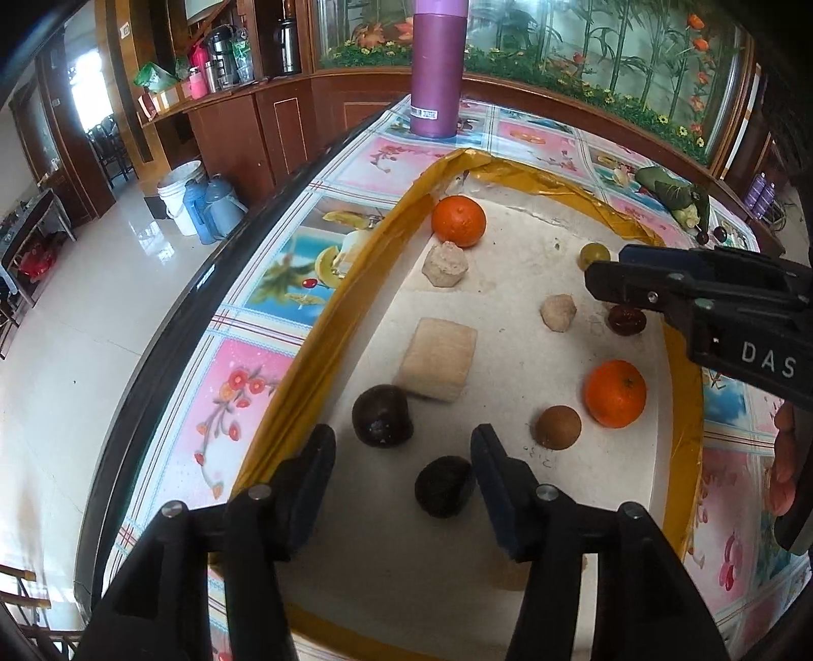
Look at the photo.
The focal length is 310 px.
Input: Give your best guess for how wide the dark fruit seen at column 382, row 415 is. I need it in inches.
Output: 0.9 in.
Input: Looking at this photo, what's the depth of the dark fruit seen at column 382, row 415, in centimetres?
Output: 12.4 cm.
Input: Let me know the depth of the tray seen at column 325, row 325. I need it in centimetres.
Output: 11.7 cm.
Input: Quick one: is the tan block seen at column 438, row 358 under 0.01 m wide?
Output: Nope.
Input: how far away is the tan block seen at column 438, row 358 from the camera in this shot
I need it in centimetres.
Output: 12.7 cm.
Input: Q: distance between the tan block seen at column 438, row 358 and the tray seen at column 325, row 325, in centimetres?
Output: 4.7 cm.
